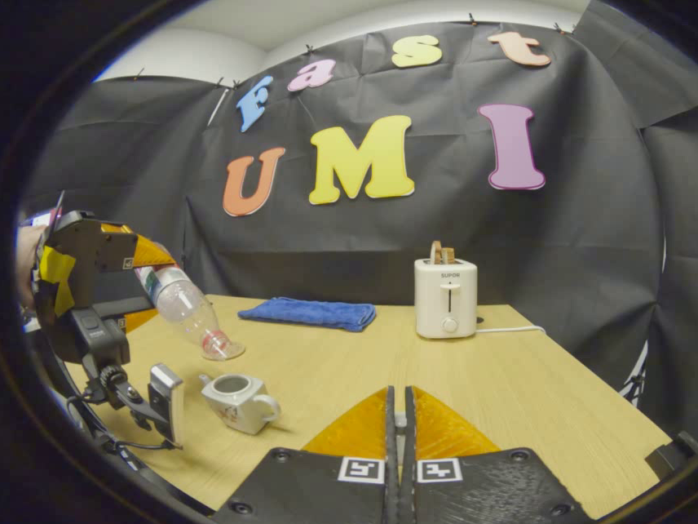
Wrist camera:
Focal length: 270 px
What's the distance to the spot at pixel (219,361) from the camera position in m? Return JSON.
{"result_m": 0.405}
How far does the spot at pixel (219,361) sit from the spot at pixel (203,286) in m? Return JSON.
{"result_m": 0.876}
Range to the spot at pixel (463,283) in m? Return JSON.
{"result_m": 0.456}
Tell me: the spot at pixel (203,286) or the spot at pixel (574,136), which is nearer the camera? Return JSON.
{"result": "spot at pixel (574,136)"}
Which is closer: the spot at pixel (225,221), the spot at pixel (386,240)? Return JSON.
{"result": "spot at pixel (386,240)"}
